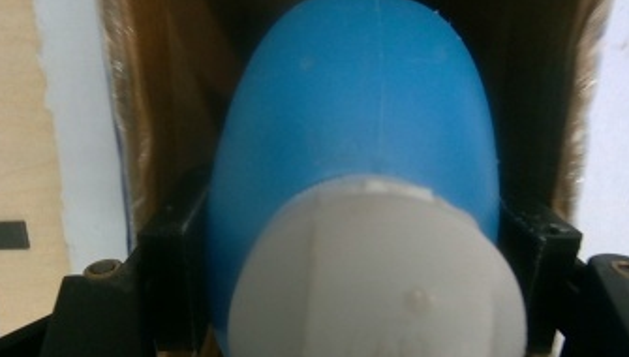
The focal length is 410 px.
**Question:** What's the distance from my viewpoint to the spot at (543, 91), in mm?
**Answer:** 95 mm.

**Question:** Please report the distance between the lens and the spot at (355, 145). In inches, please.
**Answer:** 2.7 in.

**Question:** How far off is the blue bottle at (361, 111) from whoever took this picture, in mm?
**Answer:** 71 mm.

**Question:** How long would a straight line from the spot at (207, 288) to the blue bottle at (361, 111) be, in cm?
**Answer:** 4.5 cm.

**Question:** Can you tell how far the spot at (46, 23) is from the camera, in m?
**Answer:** 0.241 m.

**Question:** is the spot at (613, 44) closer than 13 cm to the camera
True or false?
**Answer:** False.

